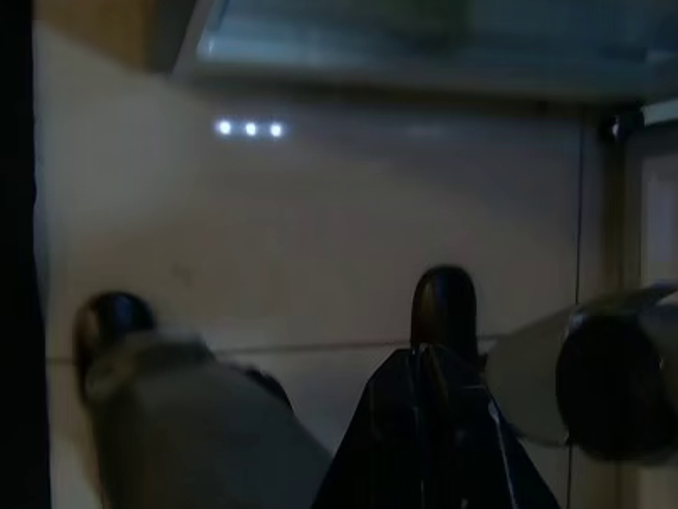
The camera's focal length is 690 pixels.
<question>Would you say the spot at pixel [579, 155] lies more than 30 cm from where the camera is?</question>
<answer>yes</answer>
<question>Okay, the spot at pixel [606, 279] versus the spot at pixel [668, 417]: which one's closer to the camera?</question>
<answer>the spot at pixel [668, 417]</answer>
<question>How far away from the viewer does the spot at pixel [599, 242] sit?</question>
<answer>69.7 cm</answer>
